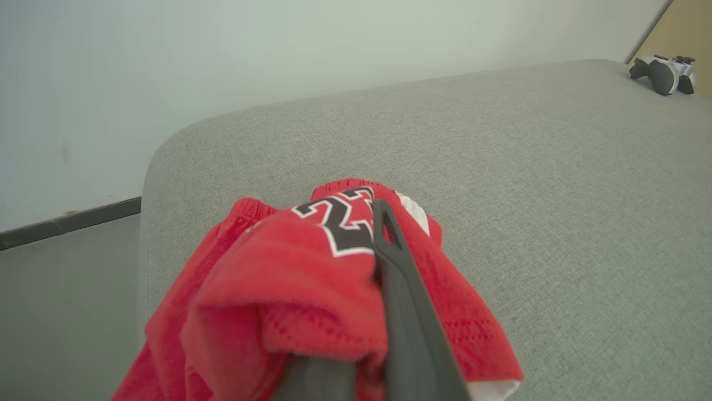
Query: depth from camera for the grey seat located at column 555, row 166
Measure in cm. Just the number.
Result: 30.0
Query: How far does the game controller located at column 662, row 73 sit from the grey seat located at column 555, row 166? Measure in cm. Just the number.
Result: 36.4
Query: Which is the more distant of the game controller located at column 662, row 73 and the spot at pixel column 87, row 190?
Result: spot at pixel column 87, row 190
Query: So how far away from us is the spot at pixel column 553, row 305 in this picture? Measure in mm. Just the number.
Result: 199
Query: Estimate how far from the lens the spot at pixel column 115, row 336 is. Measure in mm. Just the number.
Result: 498
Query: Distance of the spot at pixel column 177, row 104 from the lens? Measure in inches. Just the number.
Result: 20.6
